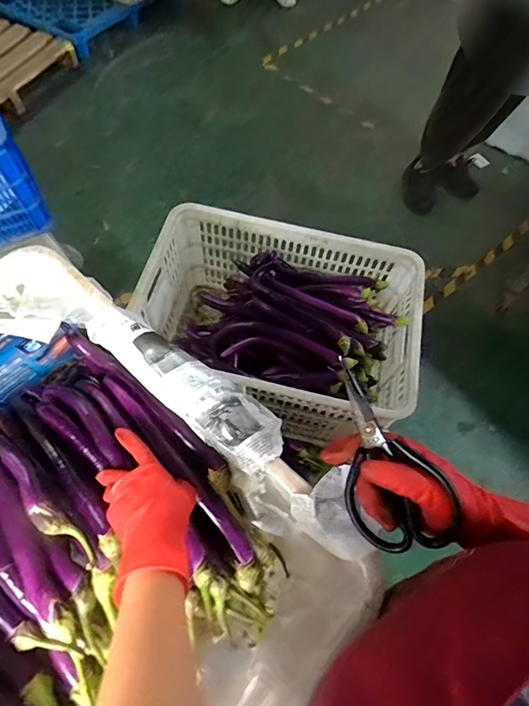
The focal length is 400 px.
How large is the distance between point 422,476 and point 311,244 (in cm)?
74.9

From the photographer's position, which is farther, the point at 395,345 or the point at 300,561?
the point at 395,345

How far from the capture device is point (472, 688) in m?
0.19

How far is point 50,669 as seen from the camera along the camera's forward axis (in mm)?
447

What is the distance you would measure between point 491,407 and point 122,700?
1.40m

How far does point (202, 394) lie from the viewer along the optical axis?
463 millimetres

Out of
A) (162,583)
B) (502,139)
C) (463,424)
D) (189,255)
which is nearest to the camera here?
(162,583)

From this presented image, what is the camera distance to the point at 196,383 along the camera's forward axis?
1.554 feet

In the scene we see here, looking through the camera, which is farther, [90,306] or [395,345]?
[395,345]

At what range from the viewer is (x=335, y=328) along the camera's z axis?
0.87 m

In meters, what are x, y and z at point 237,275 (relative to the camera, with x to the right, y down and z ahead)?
(-0.078, -0.226, 1.187)

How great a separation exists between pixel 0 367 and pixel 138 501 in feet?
1.24

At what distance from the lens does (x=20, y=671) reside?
1.443 feet

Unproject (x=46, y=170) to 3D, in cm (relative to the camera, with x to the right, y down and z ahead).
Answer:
(-117.8, -98.5, 218.1)

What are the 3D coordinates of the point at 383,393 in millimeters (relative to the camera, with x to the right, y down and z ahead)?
(276, 95, 936)

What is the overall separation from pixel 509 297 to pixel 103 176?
2087mm

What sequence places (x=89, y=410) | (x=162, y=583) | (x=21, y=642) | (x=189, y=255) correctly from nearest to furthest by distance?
1. (x=162, y=583)
2. (x=21, y=642)
3. (x=89, y=410)
4. (x=189, y=255)

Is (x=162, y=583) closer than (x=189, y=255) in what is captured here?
Yes

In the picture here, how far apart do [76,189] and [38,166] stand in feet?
0.68

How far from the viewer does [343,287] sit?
0.95 m

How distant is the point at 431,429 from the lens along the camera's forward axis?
4.451ft

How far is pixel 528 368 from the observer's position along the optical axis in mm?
1283

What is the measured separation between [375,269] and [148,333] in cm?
67.9
